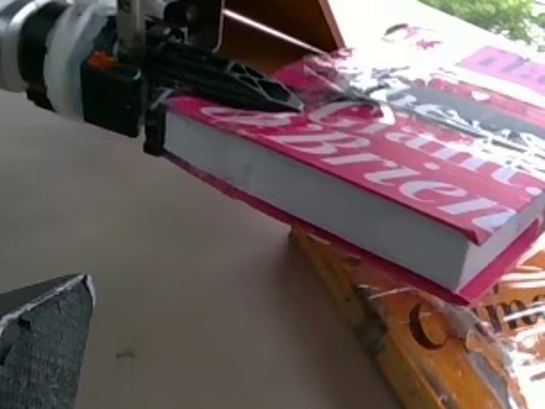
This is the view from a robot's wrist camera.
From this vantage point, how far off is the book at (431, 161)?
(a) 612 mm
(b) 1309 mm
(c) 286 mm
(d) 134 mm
(c)
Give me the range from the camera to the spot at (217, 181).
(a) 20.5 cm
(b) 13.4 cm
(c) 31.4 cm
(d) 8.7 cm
(c)
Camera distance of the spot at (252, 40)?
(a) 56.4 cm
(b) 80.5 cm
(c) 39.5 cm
(a)
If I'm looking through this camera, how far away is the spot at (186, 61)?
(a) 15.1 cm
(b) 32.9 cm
(b)
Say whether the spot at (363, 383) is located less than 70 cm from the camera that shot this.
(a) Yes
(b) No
(a)
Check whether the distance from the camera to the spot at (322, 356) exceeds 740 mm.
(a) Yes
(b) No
(b)
